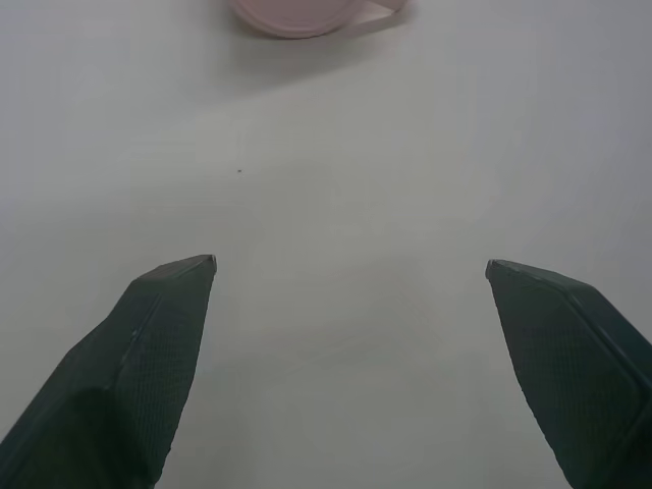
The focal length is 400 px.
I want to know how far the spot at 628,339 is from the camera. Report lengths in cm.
6.1 cm or so.
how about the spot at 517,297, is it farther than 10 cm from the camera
No
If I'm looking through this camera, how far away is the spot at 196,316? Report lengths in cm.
Its depth is about 8.6 cm.
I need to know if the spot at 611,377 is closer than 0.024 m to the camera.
No
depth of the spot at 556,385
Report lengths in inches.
About 2.9 in.
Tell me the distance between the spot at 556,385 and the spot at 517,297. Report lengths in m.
Estimated: 0.019 m.
